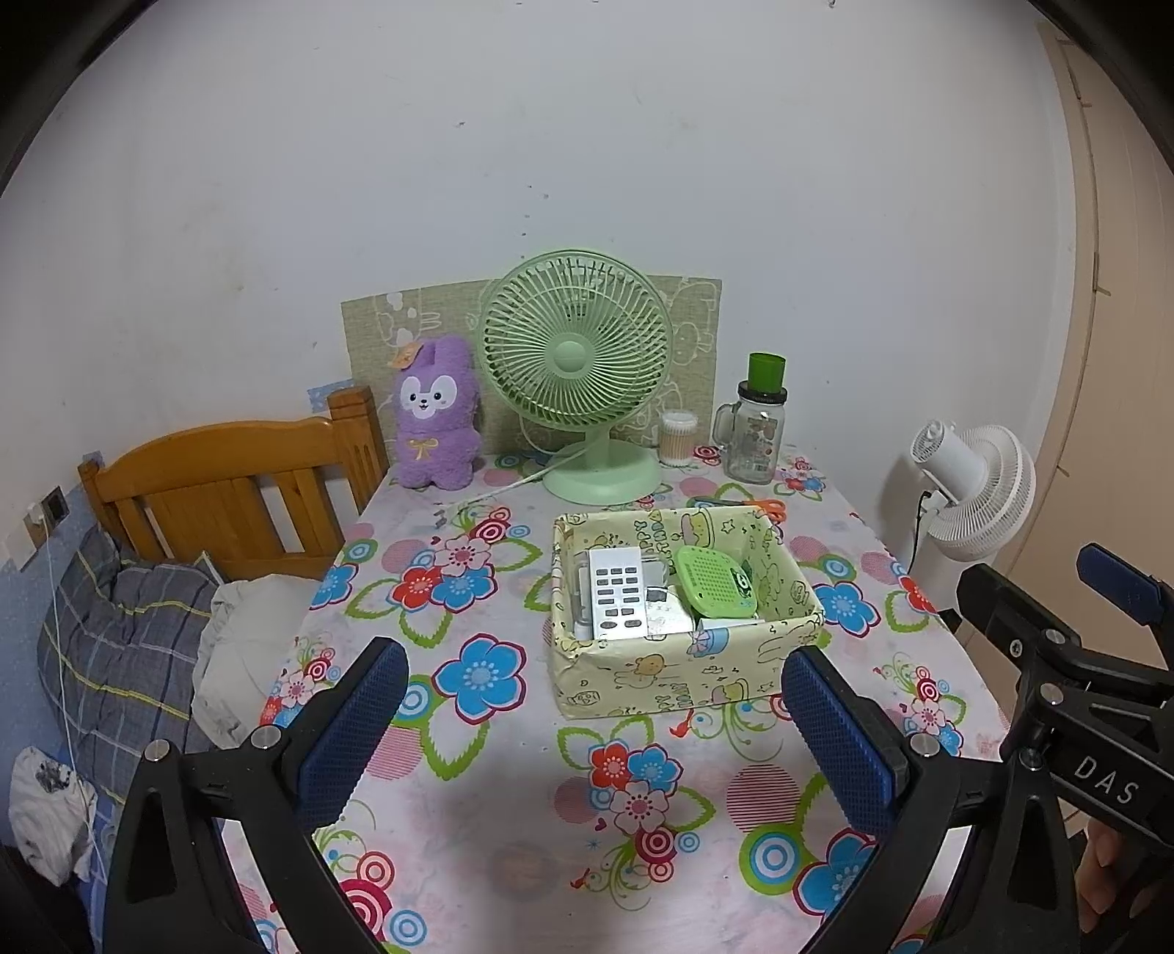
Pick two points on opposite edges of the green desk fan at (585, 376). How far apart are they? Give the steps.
Actual span: about 20.7 cm
Endpoints: (480, 368), (660, 383)
Apparent span = sqrt((660 - 480)^2 + (383 - 368)^2) = 181 px
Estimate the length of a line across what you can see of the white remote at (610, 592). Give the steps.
Actual span: about 4.3 cm
Endpoints: (591, 594), (644, 590)
Apparent span = sqrt((644 - 591)^2 + (594 - 590)^2) = 53 px
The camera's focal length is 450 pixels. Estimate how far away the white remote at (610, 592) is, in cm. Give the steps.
Distance = focal length * actual span / apparent span = 450 * 4.3 / 53 = 36.5 cm
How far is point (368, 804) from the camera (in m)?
0.257
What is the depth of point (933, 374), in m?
0.710
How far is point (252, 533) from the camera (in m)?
0.739
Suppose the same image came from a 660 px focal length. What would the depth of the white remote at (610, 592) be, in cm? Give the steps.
Distance = focal length * actual span / apparent span = 660 * 4.3 / 53 = 53.5 cm
